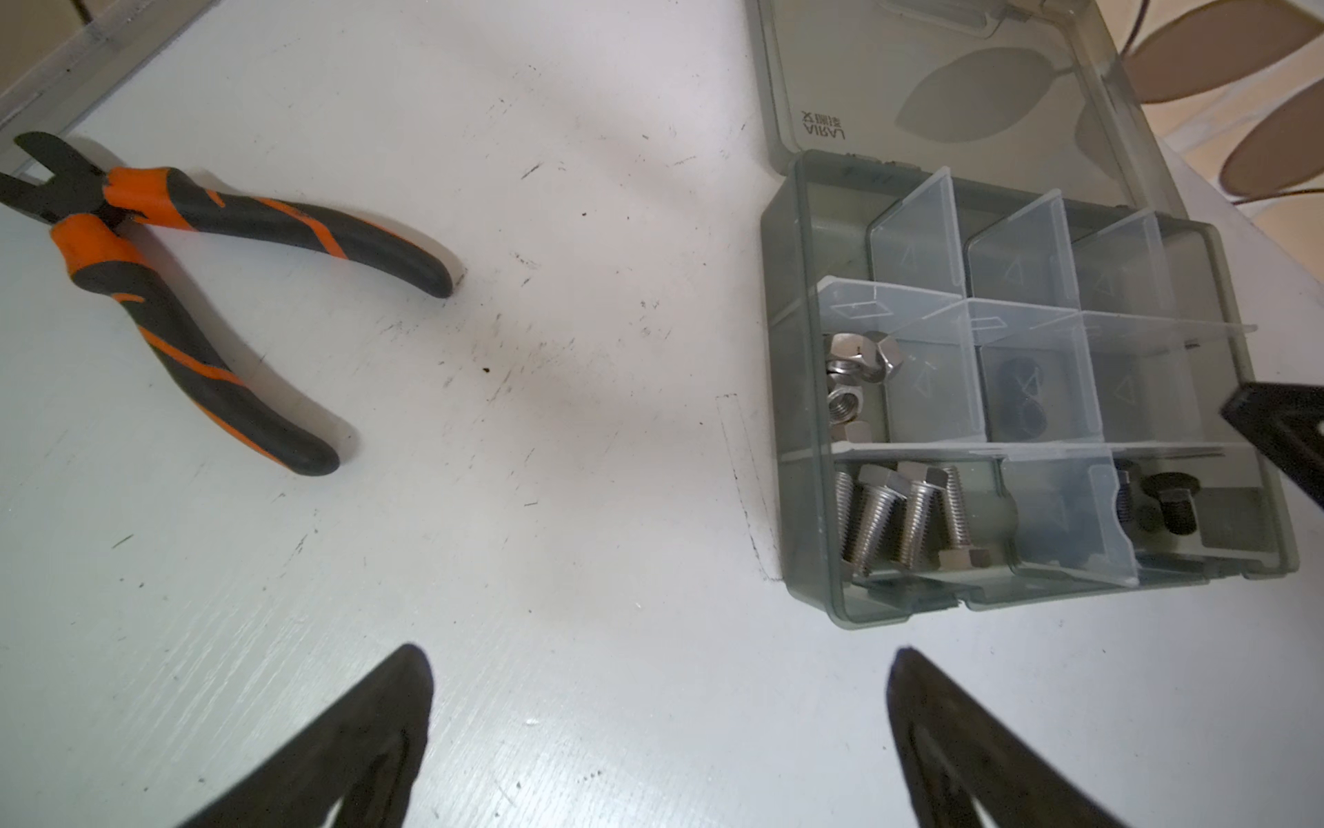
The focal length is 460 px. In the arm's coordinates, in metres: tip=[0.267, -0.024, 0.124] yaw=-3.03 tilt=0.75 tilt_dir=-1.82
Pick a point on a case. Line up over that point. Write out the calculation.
Case: at (780, 429)
Where the gripper would land: (582, 594)
Error right in the image ≈ 0.094 m
Error up in the image ≈ 0.069 m
Image right, in the arm's axes = (cos(yaw), sin(yaw)) = (cos(-3.03), sin(-3.03)) = (-0.994, -0.111)
Image up, in the arm's axes = (-sin(yaw), cos(yaw)) = (0.111, -0.994)
Move = error right × image right + error up × image up = 0.094 × (-0.994, -0.111) + 0.069 × (0.111, -0.994) = (-0.086, -0.079) m
New position = tip + move = (0.267, -0.024) + (-0.086, -0.079) = (0.181, -0.103) m
Distance to move = √((-0.086)² + (-0.079)²) = 0.117 m
Lined up already (within 0.02 m)? 0.117 ≥ 0.02, so no
